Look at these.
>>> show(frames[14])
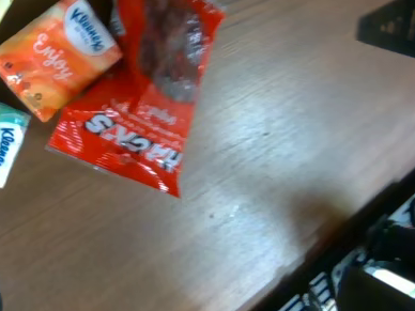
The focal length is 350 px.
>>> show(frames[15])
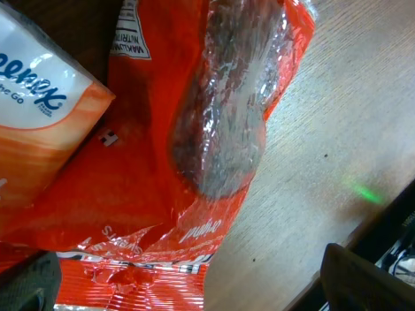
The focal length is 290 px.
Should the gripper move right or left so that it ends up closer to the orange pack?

left

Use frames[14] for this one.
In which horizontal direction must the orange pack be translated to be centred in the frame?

right

